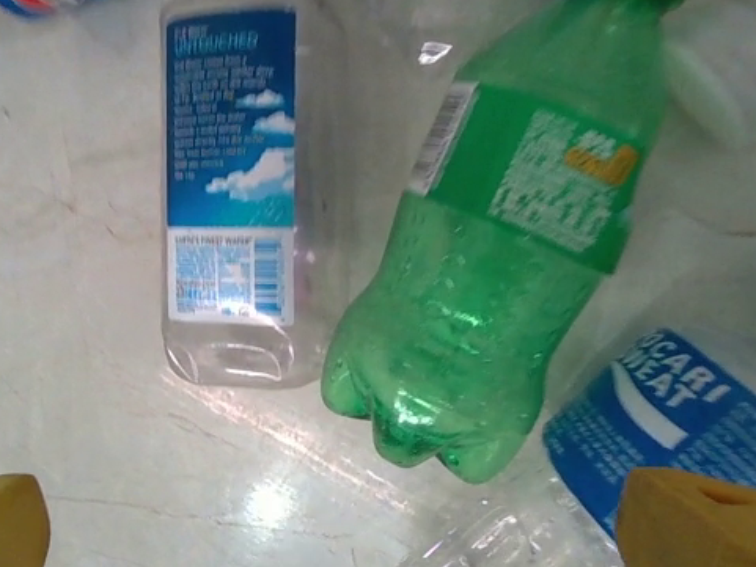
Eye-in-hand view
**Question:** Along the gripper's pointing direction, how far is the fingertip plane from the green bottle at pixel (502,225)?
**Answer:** Around 0.072m to go.

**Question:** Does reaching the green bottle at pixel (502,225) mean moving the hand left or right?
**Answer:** Right for the green bottle at pixel (502,225).

